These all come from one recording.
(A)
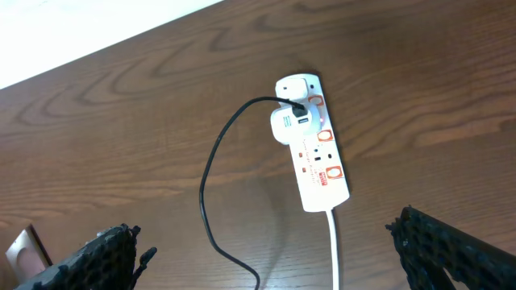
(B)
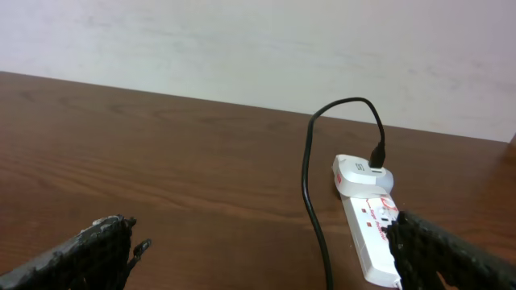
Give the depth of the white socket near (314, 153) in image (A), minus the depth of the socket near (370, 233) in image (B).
8.4 cm.
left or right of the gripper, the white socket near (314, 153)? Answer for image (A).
Right.
